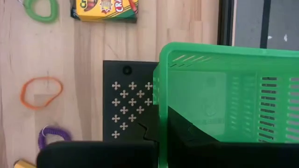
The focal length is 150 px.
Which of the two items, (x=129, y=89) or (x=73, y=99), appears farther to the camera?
(x=73, y=99)

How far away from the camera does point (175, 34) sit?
11.49 inches

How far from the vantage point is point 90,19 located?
25.0 centimetres

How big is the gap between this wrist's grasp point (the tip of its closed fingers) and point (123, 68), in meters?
0.06

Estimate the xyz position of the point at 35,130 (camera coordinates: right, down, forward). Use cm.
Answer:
(-19.4, 7.8, 25.6)

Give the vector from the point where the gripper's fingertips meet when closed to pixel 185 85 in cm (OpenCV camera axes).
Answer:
(3.3, -1.8, 6.9)

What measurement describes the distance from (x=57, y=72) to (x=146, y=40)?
0.17 metres

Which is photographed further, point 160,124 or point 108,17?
point 108,17

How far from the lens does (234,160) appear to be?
36 millimetres

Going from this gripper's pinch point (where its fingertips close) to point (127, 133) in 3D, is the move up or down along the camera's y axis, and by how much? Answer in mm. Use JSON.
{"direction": "down", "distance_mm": 29}

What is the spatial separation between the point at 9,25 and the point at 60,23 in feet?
0.25

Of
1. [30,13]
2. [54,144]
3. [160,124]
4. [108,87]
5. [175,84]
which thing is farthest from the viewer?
[30,13]

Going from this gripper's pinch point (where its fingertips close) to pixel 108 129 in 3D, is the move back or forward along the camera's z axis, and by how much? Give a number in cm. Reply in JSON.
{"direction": "forward", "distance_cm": 3.6}

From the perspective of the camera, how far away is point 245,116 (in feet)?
0.62

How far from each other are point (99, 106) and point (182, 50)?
0.23 metres

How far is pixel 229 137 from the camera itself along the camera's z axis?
192 millimetres

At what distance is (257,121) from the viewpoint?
0.18 metres

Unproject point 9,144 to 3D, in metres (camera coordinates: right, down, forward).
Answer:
(-0.232, 0.099, 0.251)

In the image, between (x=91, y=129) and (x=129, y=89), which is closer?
(x=129, y=89)

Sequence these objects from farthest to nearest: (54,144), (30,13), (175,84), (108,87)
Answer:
(30,13)
(175,84)
(108,87)
(54,144)

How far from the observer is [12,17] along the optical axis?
0.783 ft

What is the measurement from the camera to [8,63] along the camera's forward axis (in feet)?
0.79

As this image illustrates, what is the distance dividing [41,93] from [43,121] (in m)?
0.05

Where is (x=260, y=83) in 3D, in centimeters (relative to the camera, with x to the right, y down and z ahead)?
(13.3, -0.2, 17.8)

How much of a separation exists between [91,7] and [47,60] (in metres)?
0.12

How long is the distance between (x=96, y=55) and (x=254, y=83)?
242mm

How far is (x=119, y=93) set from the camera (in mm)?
145
